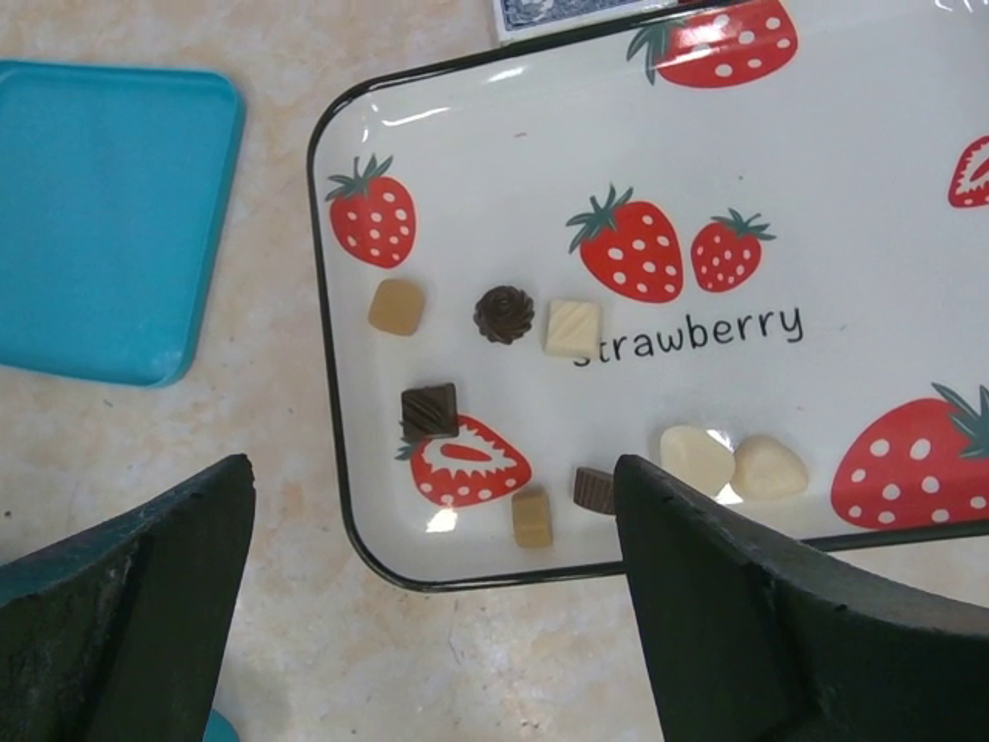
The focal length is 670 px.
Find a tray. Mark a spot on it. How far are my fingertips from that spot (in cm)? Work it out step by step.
Where the fingertips would meet: at (433, 468), depth ≈ 14.9 cm
Tray: at (93, 155), depth ≈ 40.1 cm
Forward = object depth - fingertip depth = 40.1 - 14.9 = 25.2 cm
Right of the fingertips ≈ -21.3 cm
Down from the fingertips ≈ -15.4 cm
Distance = √(forward² + right² + down²) = √(25.2² + (-21.3)² + (-15.4)²) = 36.4 cm
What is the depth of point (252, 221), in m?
0.378
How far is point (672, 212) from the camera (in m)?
0.332
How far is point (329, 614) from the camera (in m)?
0.343
